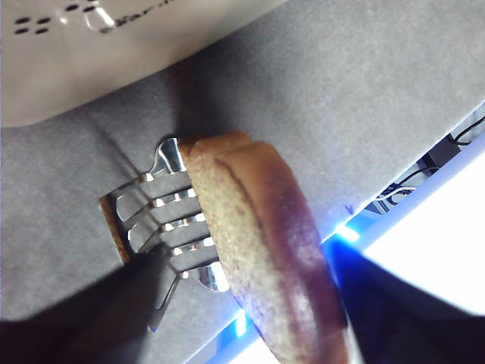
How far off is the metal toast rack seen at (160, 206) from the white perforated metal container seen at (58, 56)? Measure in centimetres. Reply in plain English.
The actual distance between the white perforated metal container seen at (58, 56) and the metal toast rack seen at (160, 206) is close to 12.2 centimetres.
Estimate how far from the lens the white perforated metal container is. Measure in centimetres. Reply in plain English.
The distance from the camera to the white perforated metal container is 13.8 centimetres.
